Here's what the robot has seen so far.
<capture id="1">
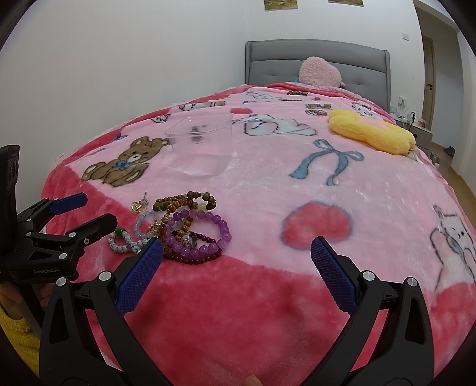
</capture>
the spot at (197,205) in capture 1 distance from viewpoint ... 218mm
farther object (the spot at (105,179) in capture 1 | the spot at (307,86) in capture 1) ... The spot at (307,86) in capture 1
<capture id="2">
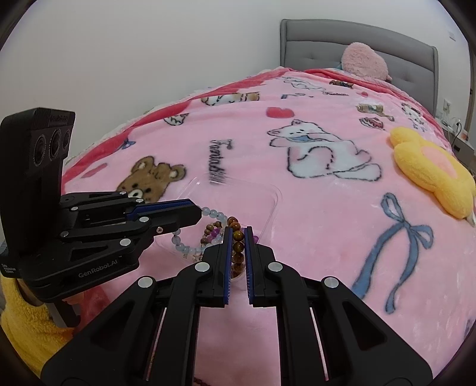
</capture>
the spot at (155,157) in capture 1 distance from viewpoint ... 377mm
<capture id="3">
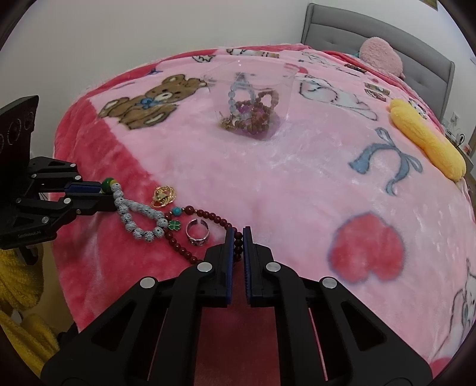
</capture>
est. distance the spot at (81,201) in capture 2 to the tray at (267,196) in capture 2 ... 230mm
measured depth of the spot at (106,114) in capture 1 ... 754mm
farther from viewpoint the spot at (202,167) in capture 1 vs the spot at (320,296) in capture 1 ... The spot at (202,167) in capture 1
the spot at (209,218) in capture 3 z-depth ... 141mm
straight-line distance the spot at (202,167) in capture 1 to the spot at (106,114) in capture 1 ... 867mm
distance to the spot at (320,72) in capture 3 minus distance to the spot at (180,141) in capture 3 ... 317mm
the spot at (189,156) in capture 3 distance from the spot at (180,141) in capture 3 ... 32mm
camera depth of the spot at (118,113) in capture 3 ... 271mm
